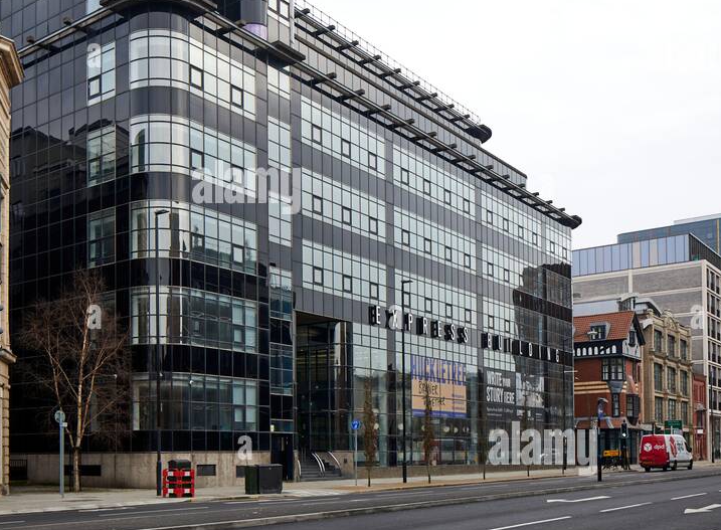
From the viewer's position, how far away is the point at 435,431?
74.9 metres

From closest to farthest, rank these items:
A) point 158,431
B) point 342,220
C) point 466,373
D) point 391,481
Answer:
point 158,431
point 391,481
point 342,220
point 466,373

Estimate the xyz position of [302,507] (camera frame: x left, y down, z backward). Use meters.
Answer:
(1.80, 7.36, -30.97)

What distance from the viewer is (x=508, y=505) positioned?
1307 inches

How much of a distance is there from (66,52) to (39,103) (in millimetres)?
3619

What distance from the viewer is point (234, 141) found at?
2148 inches

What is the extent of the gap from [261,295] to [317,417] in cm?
1221

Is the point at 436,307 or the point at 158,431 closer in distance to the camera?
the point at 158,431

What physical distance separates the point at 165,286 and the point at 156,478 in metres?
9.21

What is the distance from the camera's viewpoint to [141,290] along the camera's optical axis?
4919cm

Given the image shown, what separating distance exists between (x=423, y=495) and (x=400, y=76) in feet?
155

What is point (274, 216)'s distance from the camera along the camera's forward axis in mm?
58903

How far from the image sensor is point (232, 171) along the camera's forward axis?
54251mm

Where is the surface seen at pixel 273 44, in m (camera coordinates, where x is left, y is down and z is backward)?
(4.98, -12.56, -57.17)

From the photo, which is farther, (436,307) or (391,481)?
(436,307)

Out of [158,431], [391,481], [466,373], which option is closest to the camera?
[158,431]

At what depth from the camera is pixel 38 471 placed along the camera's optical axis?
53282 millimetres

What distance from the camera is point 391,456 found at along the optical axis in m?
69.0

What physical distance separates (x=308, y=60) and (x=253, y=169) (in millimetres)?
14339

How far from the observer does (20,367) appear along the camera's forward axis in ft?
173

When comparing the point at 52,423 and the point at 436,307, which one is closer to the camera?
the point at 52,423

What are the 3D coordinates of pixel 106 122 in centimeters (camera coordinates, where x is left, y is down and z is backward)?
(1324, -745, -5151)

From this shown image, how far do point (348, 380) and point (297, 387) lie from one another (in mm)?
3428
